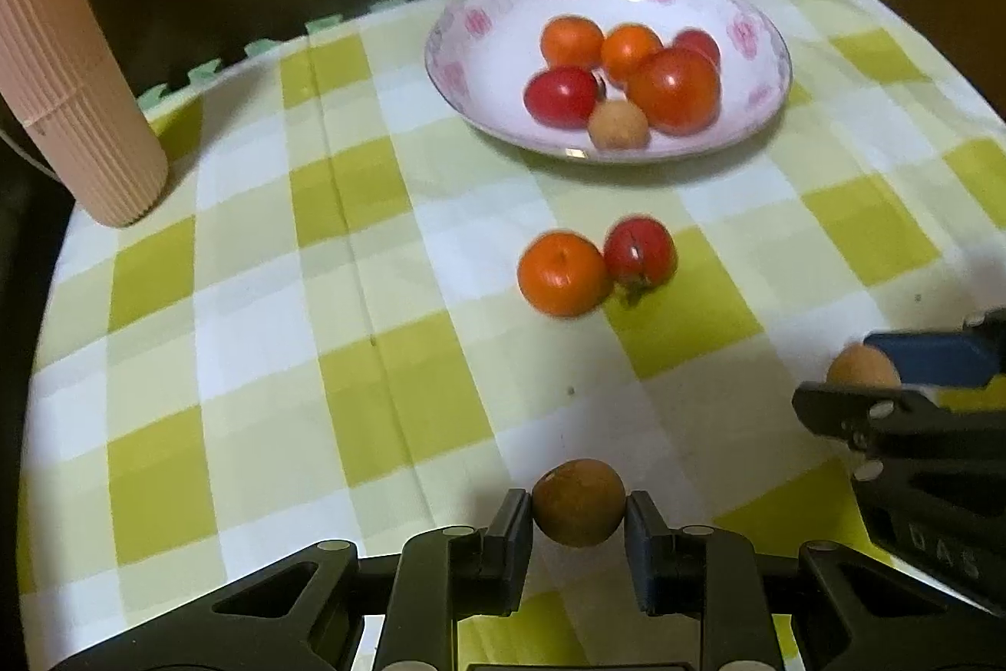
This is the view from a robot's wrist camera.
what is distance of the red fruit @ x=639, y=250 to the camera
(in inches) 8.0 in
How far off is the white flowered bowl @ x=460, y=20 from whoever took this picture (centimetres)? 25.8 cm
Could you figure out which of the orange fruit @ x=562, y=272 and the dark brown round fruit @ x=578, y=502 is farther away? the orange fruit
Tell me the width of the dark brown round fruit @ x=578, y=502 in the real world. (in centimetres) 2.4 cm
